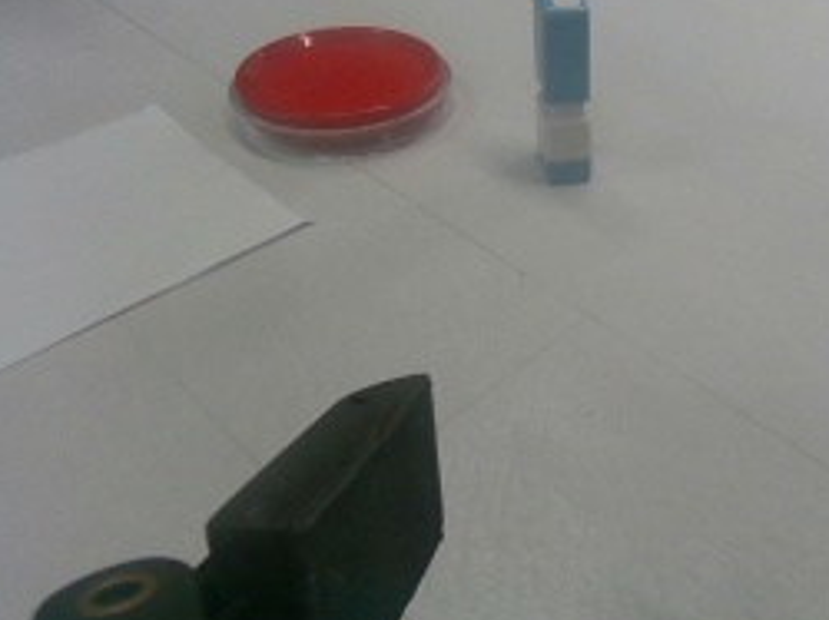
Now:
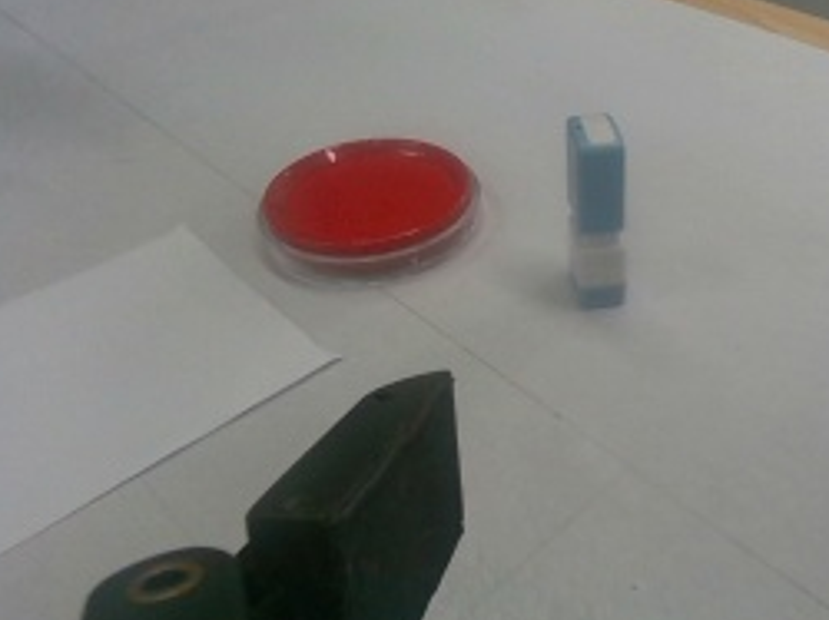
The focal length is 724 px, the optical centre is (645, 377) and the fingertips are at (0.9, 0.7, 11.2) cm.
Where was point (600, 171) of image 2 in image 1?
[565, 37]
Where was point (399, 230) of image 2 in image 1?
[370, 107]
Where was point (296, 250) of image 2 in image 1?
[268, 123]
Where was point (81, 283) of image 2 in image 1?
[51, 154]
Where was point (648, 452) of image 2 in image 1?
[609, 304]
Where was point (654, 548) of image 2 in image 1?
[613, 382]
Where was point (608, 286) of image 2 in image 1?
[574, 160]
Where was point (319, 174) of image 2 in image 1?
[293, 55]
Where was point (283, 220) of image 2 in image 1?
[255, 96]
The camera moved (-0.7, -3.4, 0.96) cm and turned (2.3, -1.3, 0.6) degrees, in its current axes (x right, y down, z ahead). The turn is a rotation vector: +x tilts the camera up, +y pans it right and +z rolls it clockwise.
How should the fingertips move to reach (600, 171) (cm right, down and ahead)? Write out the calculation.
Match in image 1: (565, 37)
Lens distortion: small
With the camera's turn undone = (565, 37) rotated by (-2.3, 1.3, -0.6) degrees = (580, 73)
Parallax in y = 73 - 171 = -98 px
Pixels from centre = 73 - 377 = -304 px
Depth = (focal length × move down - pixels from centre × move ahead) / parallax = (724 × (-3.4) - (-304) × 0.96) / (-98) = (-2461.6 - (-291.84)) / (-98) = -2169.76 / (-98) = 22.1 cm
Right of the camera = (x - centre x) × depth / focal length = (600 - 645) × 22.1 / 724 = -1.4 cm
Down from the camera = (y - centre y) × depth / focal length = (171 - 377) × 22.1 / 724 = -6.3 cm
From the fingertips = (right, down, depth) - fingertips = (-1.4, -6.3, 22.1) - (0.9, 0.7, 11.2) = (-2.3, -7.0, 10.9) cm
If I closed now, would that point be between the fingertips? no
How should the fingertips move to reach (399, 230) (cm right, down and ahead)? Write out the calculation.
Match in image 1: (370, 107)
Lens distortion: small
With the camera's turn undone = (370, 107) rotated by (-2.3, 1.3, -0.6) degrees = (390, 144)
Parallax in y = 144 - 230 = -86 px
Pixels from centre = 144 - 377 = -233 px
Depth = (focal length × move down - pixels from centre × move ahead) / parallax = (724 × (-3.4) - (-233) × 0.96) / (-86) = (-2461.6 - (-223.68)) / (-86) = -2237.92 / (-86) = 26.0 cm
Right of the camera = (x - centre x) × depth / focal length = (399 - 645) × 26.0 / 724 = -8.8 cm
Down from the camera = (y - centre y) × depth / focal length = (230 - 377) × 26.0 / 724 = -5.3 cm
From the fingertips = (right, down, depth) - fingertips = (-8.8, -5.3, 26.0) - (0.9, 0.7, 11.2) = (-9.7, -6.0, 14.8) cm
If I closed now, would that point be between the fingertips? no
